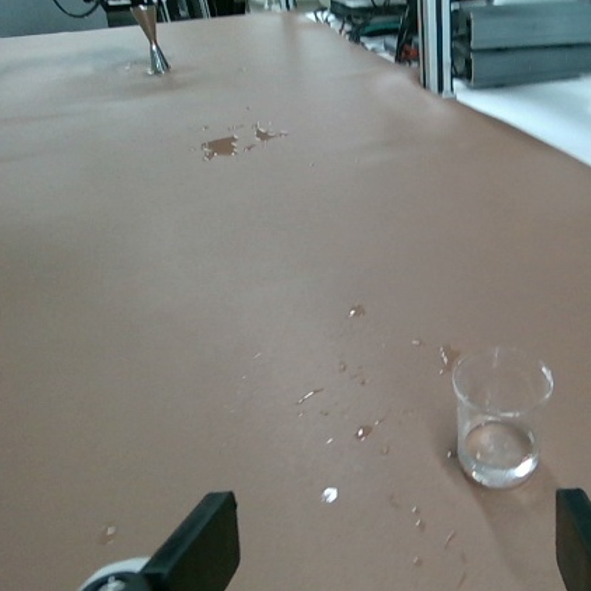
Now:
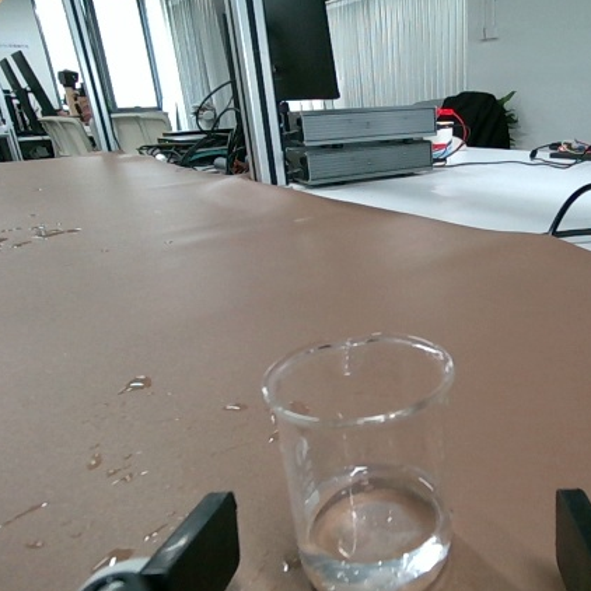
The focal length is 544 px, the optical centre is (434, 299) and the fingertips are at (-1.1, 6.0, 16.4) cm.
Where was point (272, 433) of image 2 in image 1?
[441, 367]
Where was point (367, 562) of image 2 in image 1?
[491, 466]
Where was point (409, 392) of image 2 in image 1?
[528, 395]
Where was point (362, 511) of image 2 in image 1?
[491, 436]
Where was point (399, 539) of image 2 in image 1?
[510, 457]
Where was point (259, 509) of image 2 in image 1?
[435, 417]
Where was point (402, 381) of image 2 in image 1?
[525, 384]
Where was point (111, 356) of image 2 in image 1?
[335, 283]
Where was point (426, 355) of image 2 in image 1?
[541, 373]
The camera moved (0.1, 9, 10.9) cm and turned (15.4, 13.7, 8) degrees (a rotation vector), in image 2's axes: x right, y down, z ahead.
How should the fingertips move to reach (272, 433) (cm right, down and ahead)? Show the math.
In image 1: (441, 367)
Lens distortion: small
Corrected for the turn = (441, 367) rotated by (-15.4, -13.7, -8) degrees = (325, 536)
Shift in y = 536 - 433 = 103 px
Pixels from centre = 536 - 299 = 237 px
Depth = (focal length × move down - pixels from centre × move ahead) / shift = (544 × 9 - 237 × 10.9) / 103 = (4896 - 2583.3) / 103 = 2312.7 / 103 = 22.5 cm
Right of the camera = (x - centre x) × depth / focal length = (272 - 434) × 22.5 / 544 = -6.7 cm
Down from the camera = (y - centre y) × depth / focal length = (433 - 299) × 22.5 / 544 = 5.5 cm
Offset = (right, down, depth) - fingertips = (-6.7, 5.5, 22.5) - (-1.1, 6.0, 16.4) = (-5.6, -0.5, 6.1) cm
Is that point where the fingertips would close? no
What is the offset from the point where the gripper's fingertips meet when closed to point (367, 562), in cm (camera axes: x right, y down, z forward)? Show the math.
In image 1: (491, 466)
Lens distortion: small
Corrected for the turn = (491, 466) rotated by (-15.4, -13.7, -8) degrees = (396, 643)
Shift in y = 643 - 562 = 81 px
Pixels from centre = 643 - 299 = 344 px
Depth = (focal length × move down - pixels from centre × move ahead) / shift = (544 × 9 - 344 × 10.9) / 81 = (4896 - 3749.6) / 81 = 1146.4 / 81 = 14.2 cm
Right of the camera = (x - centre x) × depth / focal length = (367 - 434) × 14.2 / 544 = -1.7 cm
Down from the camera = (y - centre y) × depth / focal length = (562 - 299) × 14.2 / 544 = 6.9 cm
Offset = (right, down, depth) - fingertips = (-1.7, 6.9, 14.2) - (-1.1, 6.0, 16.4) = (-0.6, 0.9, -2.2) cm
Is that point where the fingertips would close? yes
